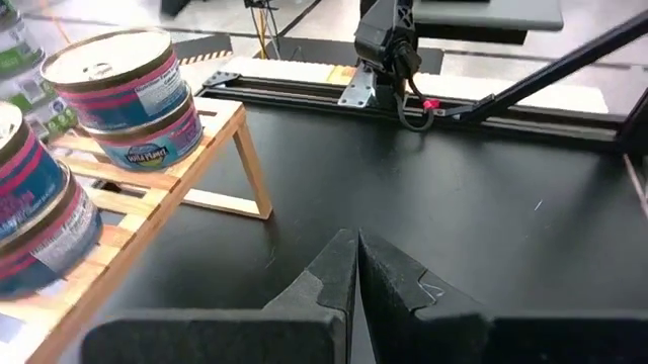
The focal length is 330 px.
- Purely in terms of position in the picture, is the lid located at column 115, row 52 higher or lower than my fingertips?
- In the picture, the lid located at column 115, row 52 appears higher than the fingertips.
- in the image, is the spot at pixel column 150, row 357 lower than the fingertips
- Yep.
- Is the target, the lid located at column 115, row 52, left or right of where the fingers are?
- To line up with the lid located at column 115, row 52, the gripper must shift left.
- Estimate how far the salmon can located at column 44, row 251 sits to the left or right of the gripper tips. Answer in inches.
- Lining my fingers up with the salmon can located at column 44, row 251 takes a sideways move of 7 in left.
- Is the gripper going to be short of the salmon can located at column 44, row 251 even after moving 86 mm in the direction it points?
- nope
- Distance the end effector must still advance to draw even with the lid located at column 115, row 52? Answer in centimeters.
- The approach-axis offset between the TCP and the lid located at column 115, row 52 is 15 cm.
